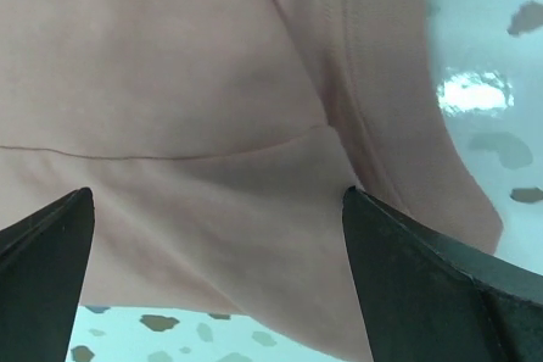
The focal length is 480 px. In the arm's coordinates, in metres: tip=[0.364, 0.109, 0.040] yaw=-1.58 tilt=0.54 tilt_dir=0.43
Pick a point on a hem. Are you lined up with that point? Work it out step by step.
Hem: at (227, 155)
Spot straight below the gripper: (235, 167)
Error right in the picture ≈ -0.004 m
Error up in the picture ≈ 0.003 m
Picture right, in the arm's axes = (cos(yaw), sin(yaw)) = (cos(-1.58), sin(-1.58)) = (-0.009, -1.000)
Picture up, in the arm's axes = (-sin(yaw), cos(yaw)) = (1.000, -0.009)
Move = error right × picture right + error up × picture up = -0.004 × (-0.009, -1.000) + 0.003 × (1.000, -0.009) = (0.003, 0.004) m
Target = tip + move = (0.364, 0.109) + (0.003, 0.004) = (0.367, 0.113) m
Distance to move = √(0.003² + 0.004²) = 0.005 m
Lined up (within 0.02 m)? 0.005 < 0.02, so yes
